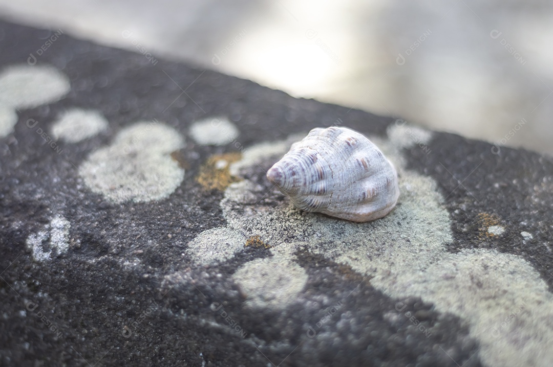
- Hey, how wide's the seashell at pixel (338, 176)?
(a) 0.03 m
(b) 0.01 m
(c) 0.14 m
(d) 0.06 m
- a
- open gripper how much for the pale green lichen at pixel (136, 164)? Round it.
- 0.04 m
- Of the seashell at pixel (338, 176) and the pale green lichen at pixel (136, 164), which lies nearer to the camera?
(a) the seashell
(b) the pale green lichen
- a
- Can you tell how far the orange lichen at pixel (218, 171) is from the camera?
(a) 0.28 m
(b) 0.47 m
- a
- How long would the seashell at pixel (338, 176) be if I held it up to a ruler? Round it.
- 0.04 m
